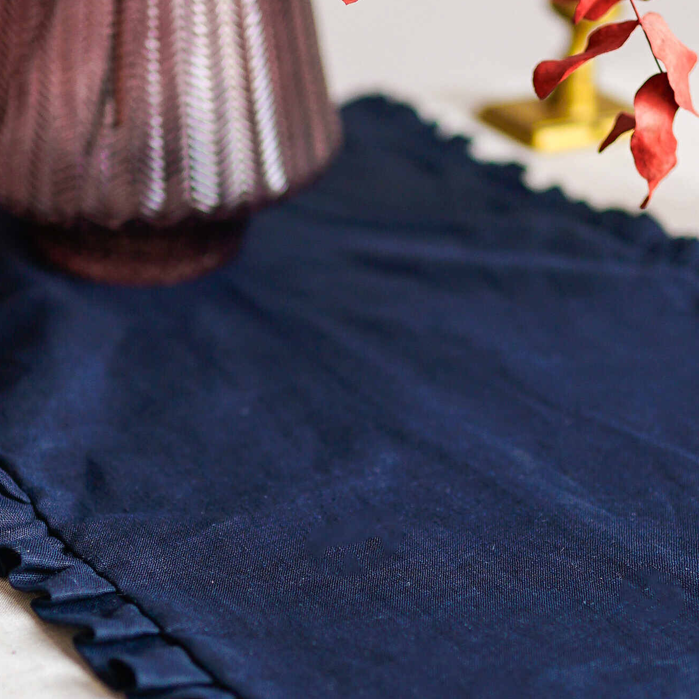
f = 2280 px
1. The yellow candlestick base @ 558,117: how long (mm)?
85 millimeters.
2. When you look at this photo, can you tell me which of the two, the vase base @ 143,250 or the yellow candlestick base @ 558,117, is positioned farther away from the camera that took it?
The yellow candlestick base.
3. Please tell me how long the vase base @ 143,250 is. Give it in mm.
98 millimeters.
